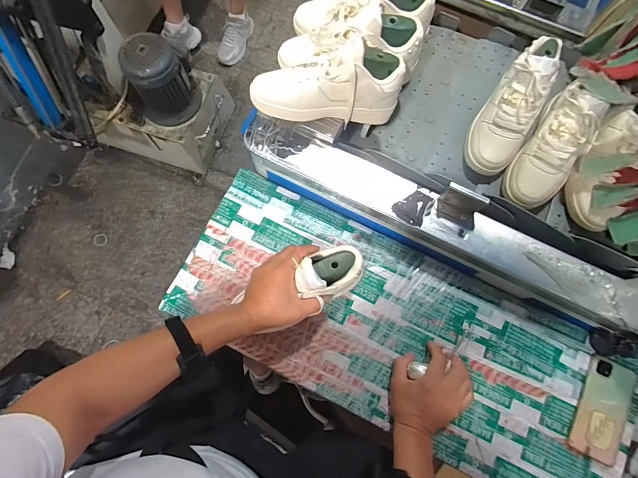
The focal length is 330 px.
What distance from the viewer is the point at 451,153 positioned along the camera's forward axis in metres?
0.688

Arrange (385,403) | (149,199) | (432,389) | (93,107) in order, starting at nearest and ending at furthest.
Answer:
1. (432,389)
2. (385,403)
3. (93,107)
4. (149,199)

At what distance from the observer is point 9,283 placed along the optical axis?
1.270 m

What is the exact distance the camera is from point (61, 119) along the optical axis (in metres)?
0.957

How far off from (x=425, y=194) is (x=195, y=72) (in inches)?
41.91

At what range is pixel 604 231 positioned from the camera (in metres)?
0.597

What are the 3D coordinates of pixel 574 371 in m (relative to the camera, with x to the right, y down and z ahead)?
(0.448, 0.234, 0.593)

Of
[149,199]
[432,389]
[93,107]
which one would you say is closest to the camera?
[432,389]

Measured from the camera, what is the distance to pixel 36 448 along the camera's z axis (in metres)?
0.273

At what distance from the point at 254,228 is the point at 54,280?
112.9 cm

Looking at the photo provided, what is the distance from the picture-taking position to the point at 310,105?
0.559m

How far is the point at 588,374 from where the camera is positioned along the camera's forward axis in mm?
586

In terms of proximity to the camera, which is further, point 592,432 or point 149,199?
point 149,199

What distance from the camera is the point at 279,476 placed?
50.9cm

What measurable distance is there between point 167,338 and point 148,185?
1173mm

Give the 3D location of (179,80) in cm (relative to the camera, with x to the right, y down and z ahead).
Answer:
(-45.6, -51.6, 108.2)

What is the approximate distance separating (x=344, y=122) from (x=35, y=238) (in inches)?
55.84

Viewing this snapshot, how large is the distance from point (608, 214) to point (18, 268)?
72.63 inches

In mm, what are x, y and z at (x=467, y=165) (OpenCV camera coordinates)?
(291, -143, 669)

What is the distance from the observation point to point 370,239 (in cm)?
64.9

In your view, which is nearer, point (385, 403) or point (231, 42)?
point (385, 403)

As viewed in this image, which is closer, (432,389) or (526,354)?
(432,389)

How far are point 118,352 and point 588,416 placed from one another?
73.7cm
